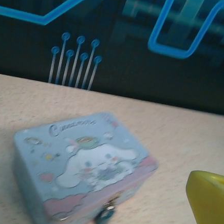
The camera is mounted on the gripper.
Query: Where's the padlock at pixel (103, 216) relative to the claw, left or right? Reply in plain English.
Result: That's right.
Query: In the end effector frame, what up/down move lines me up with the padlock at pixel (103, 216)? Reply in plain English.
Result: Moving 0.167m down aligns it.
